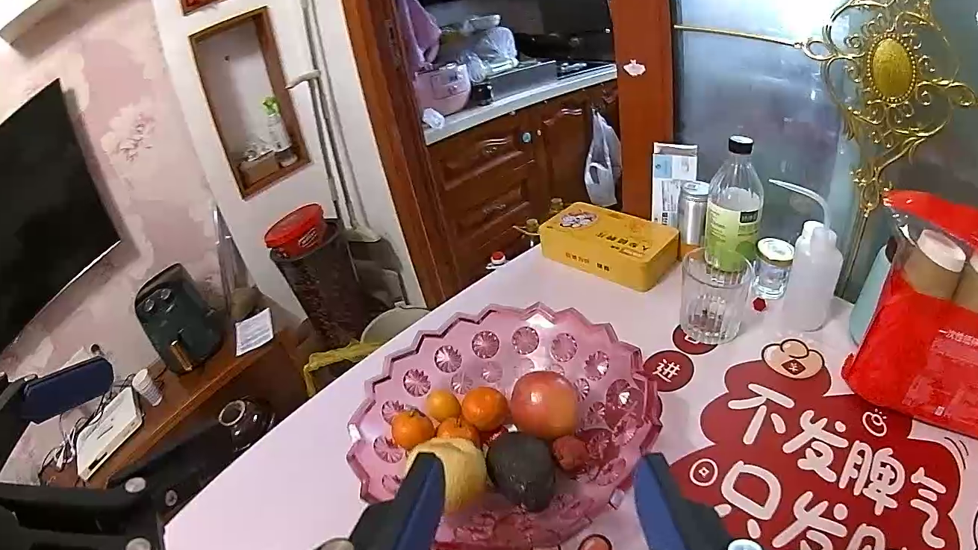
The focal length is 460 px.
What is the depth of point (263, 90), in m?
1.175
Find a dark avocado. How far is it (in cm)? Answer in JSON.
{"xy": [522, 468], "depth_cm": 35.5}
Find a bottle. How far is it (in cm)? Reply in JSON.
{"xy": [734, 192], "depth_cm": 50.4}
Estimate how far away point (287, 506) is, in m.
0.403
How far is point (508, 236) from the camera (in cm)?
165.3
